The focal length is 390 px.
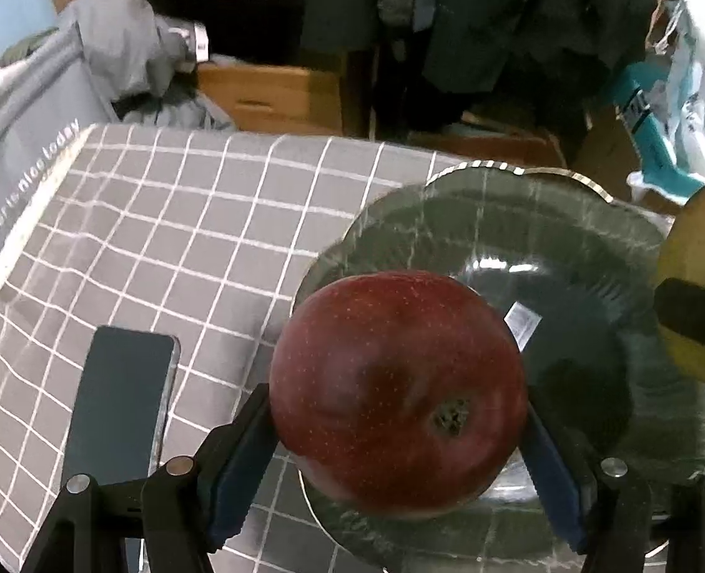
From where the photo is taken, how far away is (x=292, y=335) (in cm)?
8.9

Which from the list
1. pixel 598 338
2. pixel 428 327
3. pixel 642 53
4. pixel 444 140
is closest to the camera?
pixel 428 327

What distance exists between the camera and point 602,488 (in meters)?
0.057

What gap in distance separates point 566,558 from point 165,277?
0.319 metres

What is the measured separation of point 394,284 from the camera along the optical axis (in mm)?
88

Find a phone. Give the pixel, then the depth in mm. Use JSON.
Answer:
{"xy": [120, 410], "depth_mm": 206}

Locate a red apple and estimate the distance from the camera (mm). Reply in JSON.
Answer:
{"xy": [398, 391], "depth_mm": 74}

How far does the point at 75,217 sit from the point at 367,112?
0.624 m

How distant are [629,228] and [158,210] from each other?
0.368 meters

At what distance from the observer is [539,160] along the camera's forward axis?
61.0 cm

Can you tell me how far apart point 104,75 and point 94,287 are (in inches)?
17.23

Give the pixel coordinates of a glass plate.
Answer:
[529,216]

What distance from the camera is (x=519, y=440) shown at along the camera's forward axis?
0.284 feet

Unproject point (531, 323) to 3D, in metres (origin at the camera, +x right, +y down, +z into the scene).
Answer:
(0.111, 0.023, 0.220)

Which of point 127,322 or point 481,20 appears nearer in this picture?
point 127,322

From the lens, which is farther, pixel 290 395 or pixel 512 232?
pixel 512 232

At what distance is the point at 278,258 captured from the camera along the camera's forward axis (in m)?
0.260

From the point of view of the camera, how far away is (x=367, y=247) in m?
0.242

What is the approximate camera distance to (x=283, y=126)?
73.4 cm

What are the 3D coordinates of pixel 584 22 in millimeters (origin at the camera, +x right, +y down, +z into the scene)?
(298, -358, 351)

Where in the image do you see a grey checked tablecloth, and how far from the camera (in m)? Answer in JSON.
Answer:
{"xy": [179, 216], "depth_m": 0.278}
